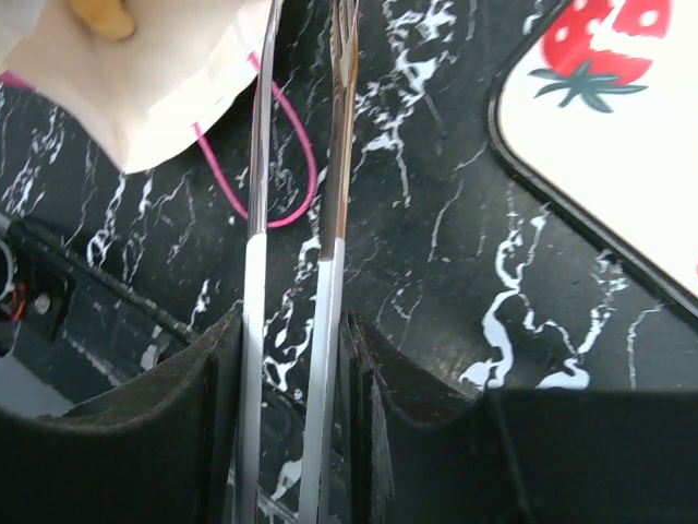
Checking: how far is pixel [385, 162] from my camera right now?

About 0.319 metres

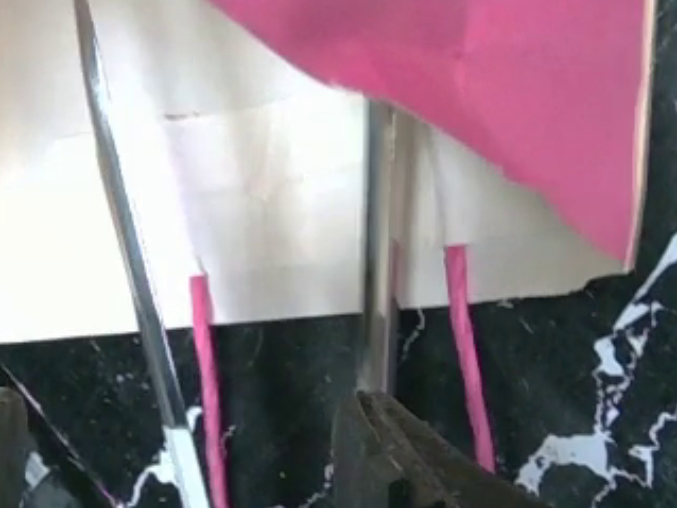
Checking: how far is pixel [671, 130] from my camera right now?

About 0.187 metres

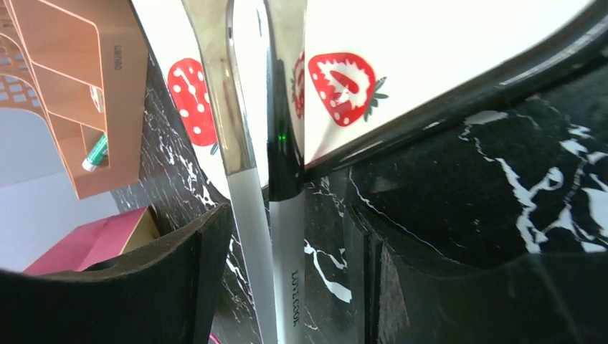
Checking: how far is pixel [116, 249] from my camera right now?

About 0.383 metres

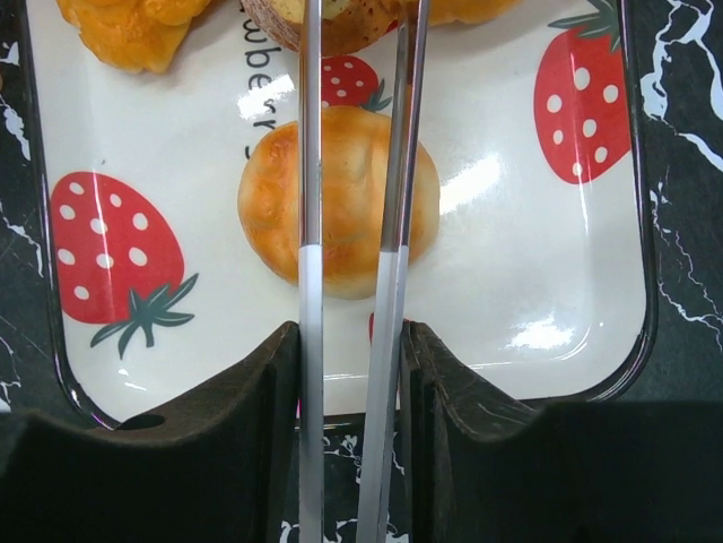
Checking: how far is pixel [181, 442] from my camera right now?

About 0.055 metres

